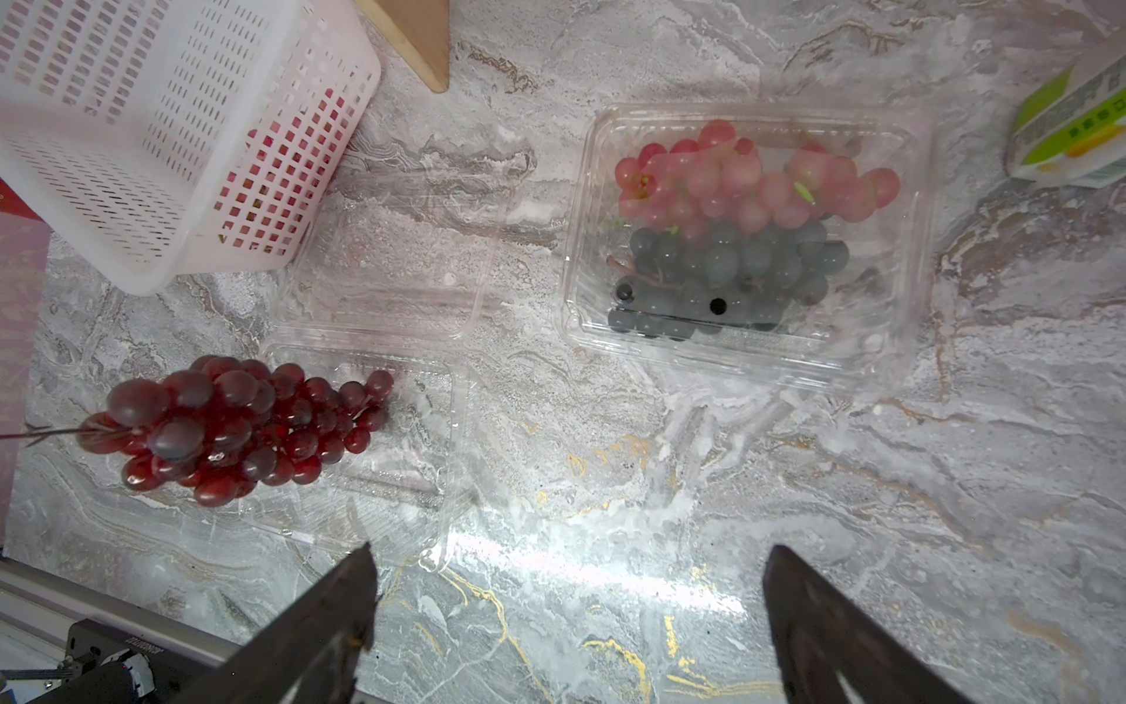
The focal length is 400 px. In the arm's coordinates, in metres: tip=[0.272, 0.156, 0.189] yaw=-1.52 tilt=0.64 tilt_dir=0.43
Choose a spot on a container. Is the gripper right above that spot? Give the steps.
Container: pixel (842, 343)
Where the gripper would land: (634, 460)
Error right in the image ≈ 0.126 m
Error up in the image ≈ 0.071 m
Image right, in the arm's axes = (cos(yaw), sin(yaw)) = (cos(-1.52), sin(-1.52)) = (0.051, -0.999)
Image up, in the arm's axes = (-sin(yaw), cos(yaw)) = (0.999, 0.051)
Move = error right · image right + error up · image up = 0.126 · (0.051, -0.999) + 0.071 · (0.999, 0.051) = (0.077, -0.122) m
Target = tip + move = (0.272, 0.156) + (0.077, -0.122) = (0.349, 0.034) m
Distance to move = √(0.077² + (-0.122)²) = 0.144 m
Lined up (within 0.02 m)? 0.144 ≥ 0.02, so no
